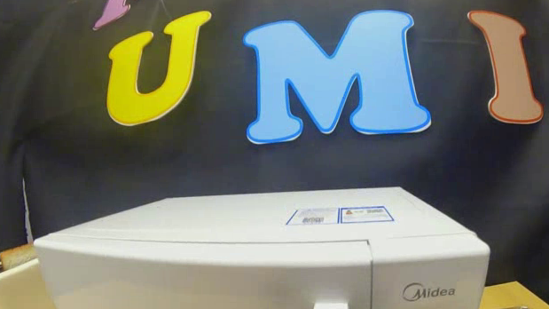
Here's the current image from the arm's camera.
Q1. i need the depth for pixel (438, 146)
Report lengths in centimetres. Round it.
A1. 46

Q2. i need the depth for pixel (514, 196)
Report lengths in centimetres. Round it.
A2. 40

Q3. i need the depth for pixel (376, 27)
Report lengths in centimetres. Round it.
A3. 50

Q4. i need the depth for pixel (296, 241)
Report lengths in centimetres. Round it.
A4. 17

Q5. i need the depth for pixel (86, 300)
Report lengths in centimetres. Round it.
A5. 19

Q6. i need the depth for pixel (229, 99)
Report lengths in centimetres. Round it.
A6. 58

